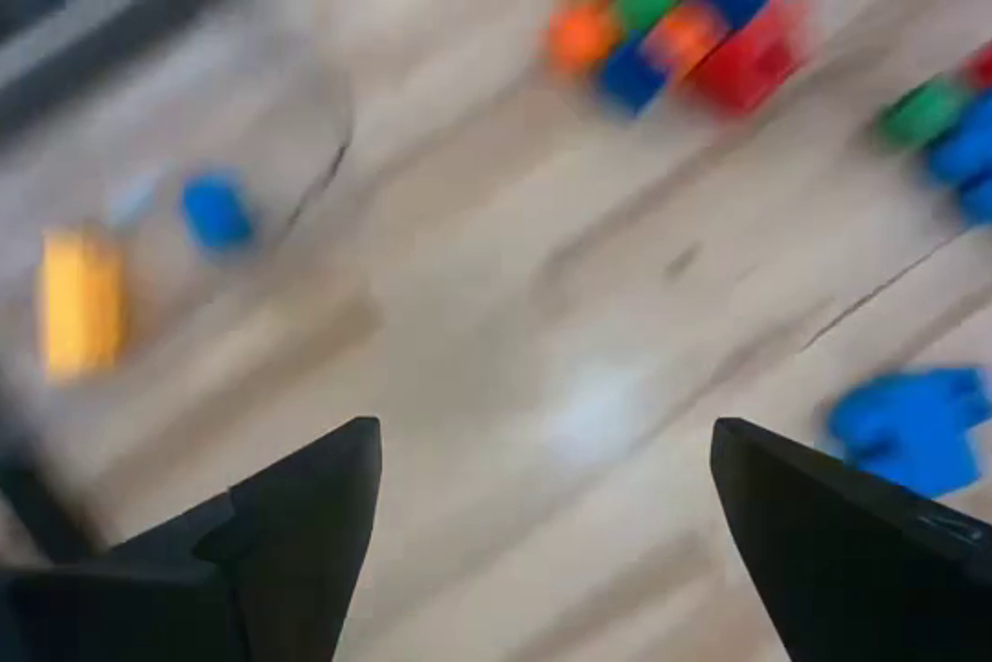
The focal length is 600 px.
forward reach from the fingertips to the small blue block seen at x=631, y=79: 0.263 meters
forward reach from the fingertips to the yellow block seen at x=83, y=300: 0.196 meters
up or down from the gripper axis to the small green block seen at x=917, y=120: up
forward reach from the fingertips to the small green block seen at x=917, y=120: 0.254 meters
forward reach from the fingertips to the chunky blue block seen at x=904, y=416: 0.192 meters
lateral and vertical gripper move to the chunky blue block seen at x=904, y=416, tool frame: right 0.212 meters / down 0.095 meters
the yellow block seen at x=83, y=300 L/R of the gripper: left
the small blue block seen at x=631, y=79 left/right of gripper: right
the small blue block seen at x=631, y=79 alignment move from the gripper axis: right 0.064 meters / up 0.077 meters
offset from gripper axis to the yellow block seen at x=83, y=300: left 0.225 meters / down 0.032 meters
